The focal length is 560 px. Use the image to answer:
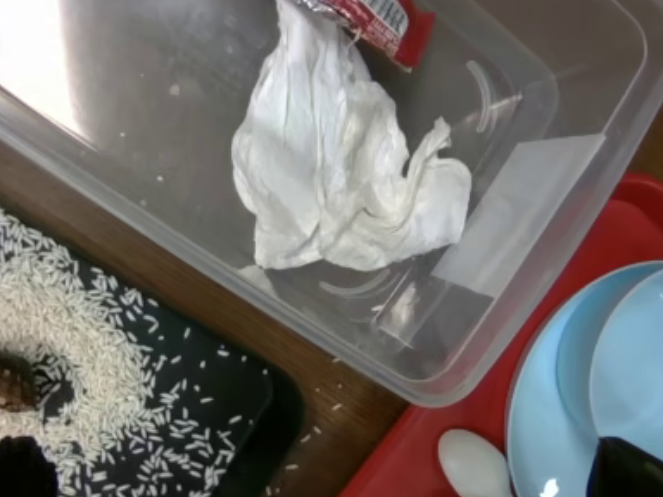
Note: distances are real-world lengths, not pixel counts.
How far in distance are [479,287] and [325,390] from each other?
11.0cm

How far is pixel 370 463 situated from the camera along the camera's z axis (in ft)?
1.004

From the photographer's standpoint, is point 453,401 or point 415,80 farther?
point 415,80

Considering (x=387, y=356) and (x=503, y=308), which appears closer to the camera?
(x=503, y=308)

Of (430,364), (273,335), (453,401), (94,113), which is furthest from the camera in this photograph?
(273,335)

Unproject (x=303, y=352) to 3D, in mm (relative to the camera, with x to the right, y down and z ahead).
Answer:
(-15, 56, 300)

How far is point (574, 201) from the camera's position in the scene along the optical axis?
0.222 meters

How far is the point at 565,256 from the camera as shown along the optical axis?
21.2 cm

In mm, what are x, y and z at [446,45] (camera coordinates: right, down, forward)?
(61, -107, 302)

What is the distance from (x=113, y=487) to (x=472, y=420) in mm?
197

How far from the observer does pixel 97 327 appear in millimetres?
273

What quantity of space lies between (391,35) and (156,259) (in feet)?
0.518

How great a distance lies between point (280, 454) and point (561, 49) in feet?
0.836

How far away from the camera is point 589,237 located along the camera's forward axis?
0.330 meters

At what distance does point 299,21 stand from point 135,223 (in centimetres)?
14.0

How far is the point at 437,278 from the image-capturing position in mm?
276

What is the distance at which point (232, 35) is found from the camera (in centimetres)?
28.0

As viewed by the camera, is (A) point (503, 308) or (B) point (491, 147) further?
(B) point (491, 147)

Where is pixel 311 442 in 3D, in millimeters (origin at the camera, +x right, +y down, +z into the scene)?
(-11, 106, 302)

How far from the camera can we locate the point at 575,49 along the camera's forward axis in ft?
0.878

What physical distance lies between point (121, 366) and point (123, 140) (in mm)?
112

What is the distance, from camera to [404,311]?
0.300 meters

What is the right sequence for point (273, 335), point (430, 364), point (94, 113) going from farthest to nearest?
point (273, 335) → point (94, 113) → point (430, 364)
